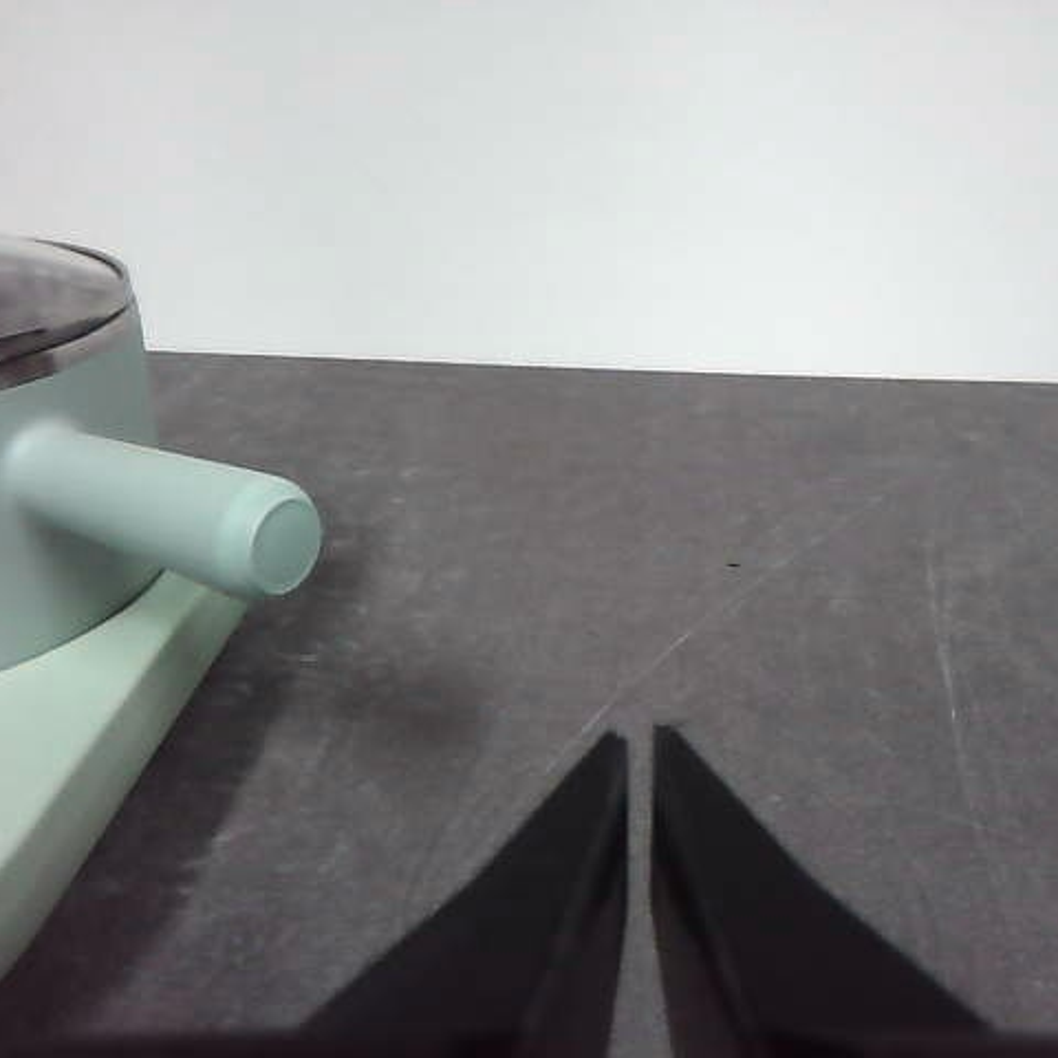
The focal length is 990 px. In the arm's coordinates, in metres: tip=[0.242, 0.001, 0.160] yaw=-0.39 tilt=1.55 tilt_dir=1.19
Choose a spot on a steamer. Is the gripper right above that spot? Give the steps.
Steamer: pixel (1, 519)
Where the gripper would land: below the image
Offset right in the image ≈ -0.169 m
Offset up in the image ≈ 0.143 m
Image right, in the arm's axes = (cos(yaw), sin(yaw)) = (cos(-0.39), sin(-0.39)) = (0.925, -0.380)
Image up, in the arm's axes = (-sin(yaw), cos(yaw)) = (0.380, 0.925)
Move = offset right × image right + offset up × image up = -0.169 × (0.925, -0.380) + 0.143 × (0.380, 0.925) = (-0.102, 0.196) m
New position = tip + move = (0.242, 0.001) + (-0.102, 0.196) = (0.140, 0.197) m
Length of the move = √((-0.102)² + 0.196²) = 0.221 m
Lined up (within 0.02 m)? 0.221 ≥ 0.02, so no
